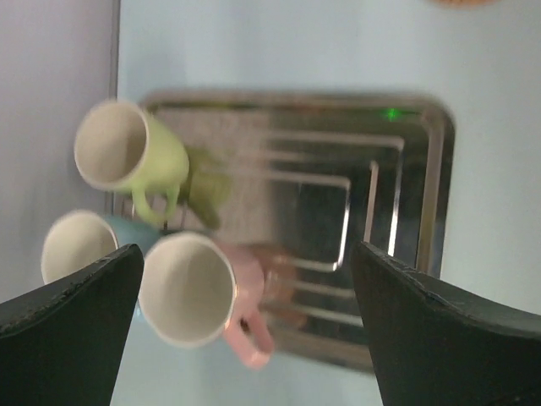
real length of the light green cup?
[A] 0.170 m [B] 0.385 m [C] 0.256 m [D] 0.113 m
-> [D]
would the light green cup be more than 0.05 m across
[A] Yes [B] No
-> [A]
